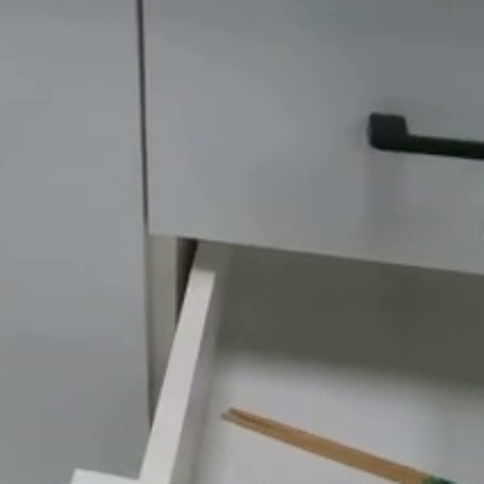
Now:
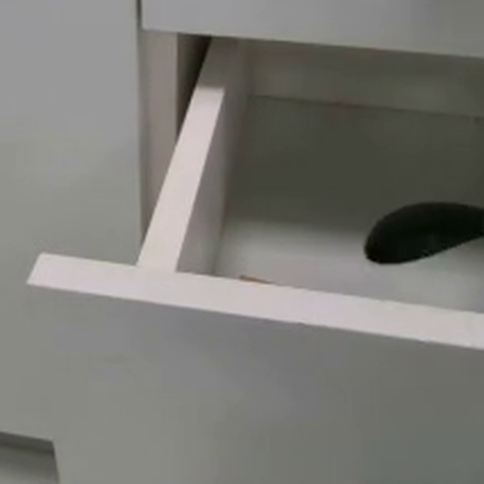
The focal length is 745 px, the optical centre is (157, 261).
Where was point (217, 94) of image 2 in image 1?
[209, 275]
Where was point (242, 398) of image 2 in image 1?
out of view
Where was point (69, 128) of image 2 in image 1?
[89, 297]
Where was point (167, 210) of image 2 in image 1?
[169, 401]
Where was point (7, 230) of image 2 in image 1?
[35, 364]
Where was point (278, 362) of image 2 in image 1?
out of view
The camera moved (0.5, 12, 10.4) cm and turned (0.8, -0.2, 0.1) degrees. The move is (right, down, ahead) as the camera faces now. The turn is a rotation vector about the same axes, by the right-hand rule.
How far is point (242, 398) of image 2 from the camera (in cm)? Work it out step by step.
In image 1: out of view, so can't triangulate
Estimated depth: about 29.8 cm
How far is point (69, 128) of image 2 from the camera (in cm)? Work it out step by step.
In image 1: (89, 297)
Lens distortion: small
With the camera's turn undone = (89, 297) rotated by (-0.8, 0.2, -0.1) degrees = (92, 308)
Parallax in y = 308 - 128 = 180 px
Pixels from centre = 308 - 261 = 47 px
Depth = (focal length * move down - pixels from centre * move ahead) / parallax = (745 * 12 - 47 * 10.4) / 180 = (8940 - 488.8) / 180 = 8451.2 / 180 = 47.0 cm
